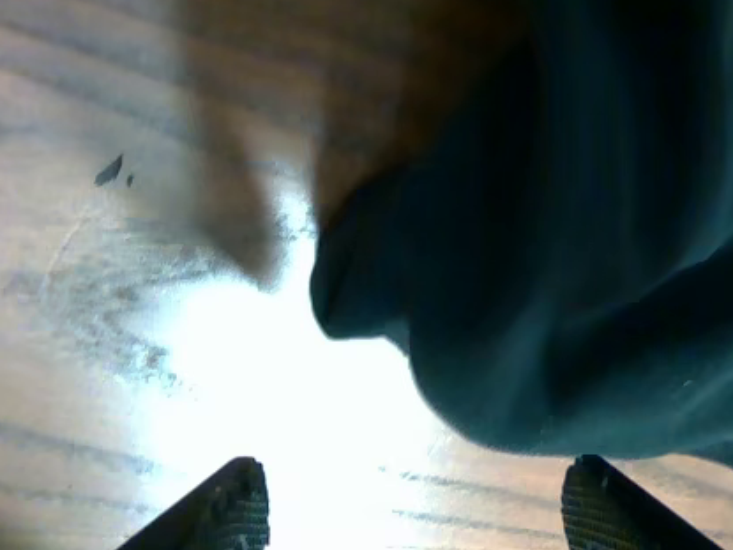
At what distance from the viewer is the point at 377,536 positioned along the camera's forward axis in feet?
0.520

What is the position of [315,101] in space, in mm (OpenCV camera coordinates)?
(-9, -31, 106)

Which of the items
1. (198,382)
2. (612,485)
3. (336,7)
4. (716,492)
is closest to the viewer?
(612,485)

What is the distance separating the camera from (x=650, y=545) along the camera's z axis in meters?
0.060

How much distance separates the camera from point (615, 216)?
107mm

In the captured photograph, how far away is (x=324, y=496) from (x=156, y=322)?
63 mm

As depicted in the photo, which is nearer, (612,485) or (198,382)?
(612,485)

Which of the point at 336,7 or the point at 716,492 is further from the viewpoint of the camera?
the point at 716,492

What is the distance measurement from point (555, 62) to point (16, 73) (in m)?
0.090

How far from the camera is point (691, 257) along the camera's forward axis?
0.364ft

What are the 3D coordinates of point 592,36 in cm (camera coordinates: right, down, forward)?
(3.9, -4.1, 9.6)

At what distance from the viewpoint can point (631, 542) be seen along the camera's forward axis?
65 mm

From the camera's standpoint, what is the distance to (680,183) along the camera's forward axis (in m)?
0.104

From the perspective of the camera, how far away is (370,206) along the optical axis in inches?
4.47

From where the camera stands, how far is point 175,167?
10.9cm

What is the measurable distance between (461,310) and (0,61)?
0.292ft

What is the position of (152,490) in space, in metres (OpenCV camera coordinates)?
(-0.052, 0.052, 0.143)

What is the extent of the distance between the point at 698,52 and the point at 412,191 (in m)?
0.057

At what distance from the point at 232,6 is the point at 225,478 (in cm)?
7.5

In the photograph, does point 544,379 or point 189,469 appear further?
point 189,469

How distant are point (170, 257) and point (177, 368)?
2.7 cm

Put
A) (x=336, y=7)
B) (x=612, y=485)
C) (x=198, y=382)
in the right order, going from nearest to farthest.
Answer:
1. (x=612, y=485)
2. (x=336, y=7)
3. (x=198, y=382)

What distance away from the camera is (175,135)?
10.6cm
